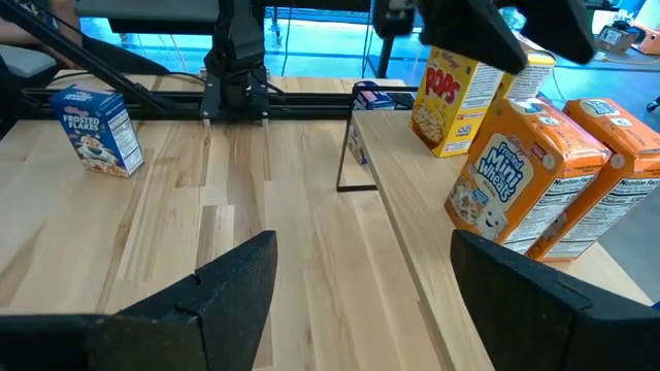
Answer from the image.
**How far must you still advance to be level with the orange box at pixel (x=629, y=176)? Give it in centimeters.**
About 11.1 cm along the axis.

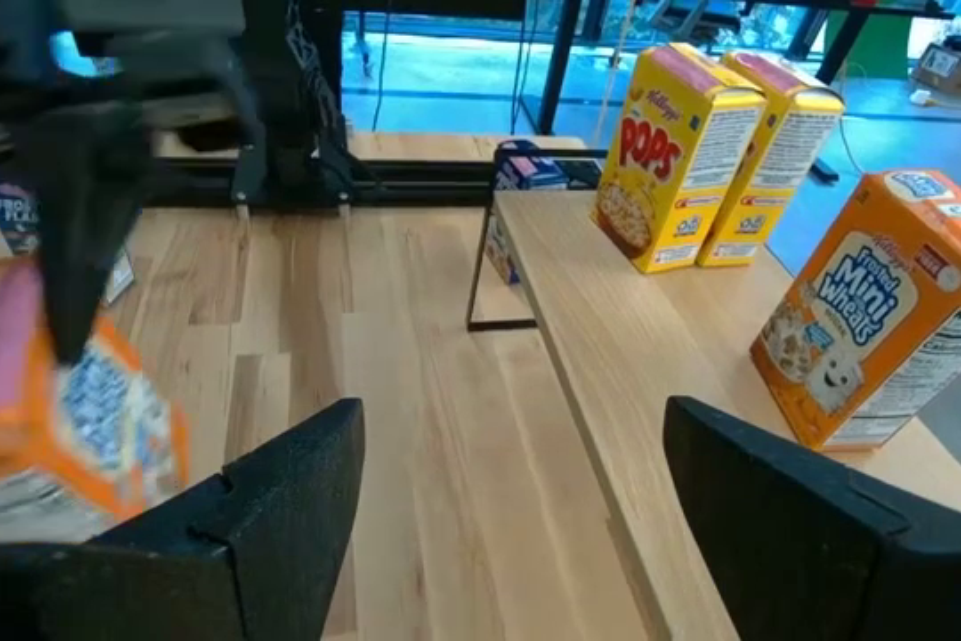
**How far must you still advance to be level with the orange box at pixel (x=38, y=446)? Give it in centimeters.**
About 4.6 cm along the axis.

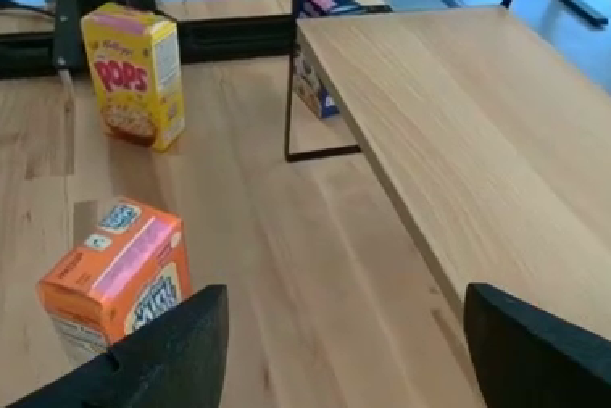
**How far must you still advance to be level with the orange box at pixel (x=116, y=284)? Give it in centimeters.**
About 13.7 cm along the axis.

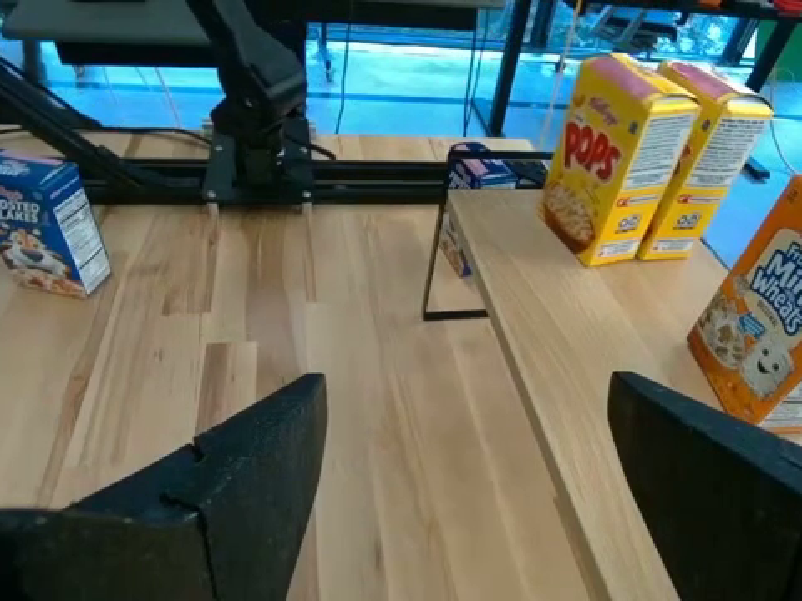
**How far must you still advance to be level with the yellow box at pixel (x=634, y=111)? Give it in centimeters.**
About 24.1 cm along the axis.

